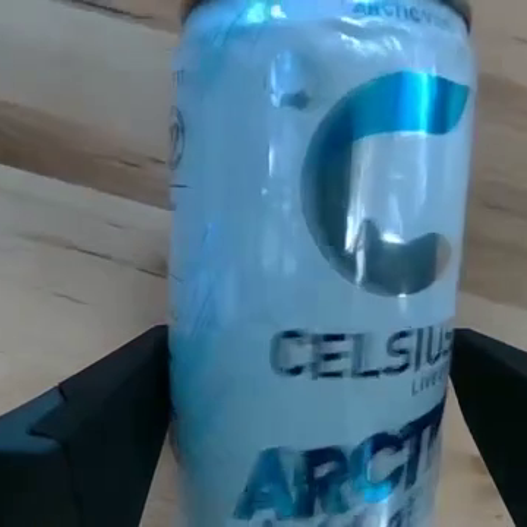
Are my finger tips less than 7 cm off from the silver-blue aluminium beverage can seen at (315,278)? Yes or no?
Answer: Yes.
